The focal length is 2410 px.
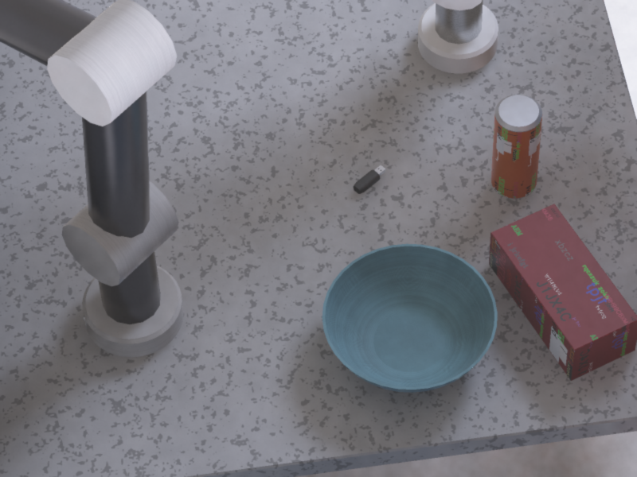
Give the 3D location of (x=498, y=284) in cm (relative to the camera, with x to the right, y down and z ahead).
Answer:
(20.2, 5.2, 270.9)

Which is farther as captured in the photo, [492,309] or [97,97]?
[492,309]

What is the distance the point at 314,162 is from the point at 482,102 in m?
0.219

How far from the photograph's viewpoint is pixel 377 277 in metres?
2.683

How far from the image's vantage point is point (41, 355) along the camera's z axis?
266.9 cm

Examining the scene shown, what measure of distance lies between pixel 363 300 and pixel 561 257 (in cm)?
22.5

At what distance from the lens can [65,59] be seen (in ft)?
7.405

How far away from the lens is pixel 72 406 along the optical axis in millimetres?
2630

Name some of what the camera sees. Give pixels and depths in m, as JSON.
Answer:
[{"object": "can", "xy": [516, 146], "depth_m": 2.692}, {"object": "bowl", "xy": [409, 317], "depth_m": 2.681}]

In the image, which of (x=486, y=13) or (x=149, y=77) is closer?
(x=149, y=77)

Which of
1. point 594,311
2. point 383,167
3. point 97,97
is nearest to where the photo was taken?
point 97,97

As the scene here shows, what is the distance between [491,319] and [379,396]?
0.488 ft

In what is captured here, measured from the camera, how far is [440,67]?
9.457ft

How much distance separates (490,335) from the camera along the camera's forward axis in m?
2.606

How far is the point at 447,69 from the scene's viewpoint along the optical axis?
2880mm

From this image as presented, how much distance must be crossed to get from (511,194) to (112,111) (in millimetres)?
653

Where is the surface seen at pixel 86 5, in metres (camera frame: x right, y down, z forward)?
(-0.286, -0.288, 2.965)

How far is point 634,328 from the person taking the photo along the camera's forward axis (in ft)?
8.570
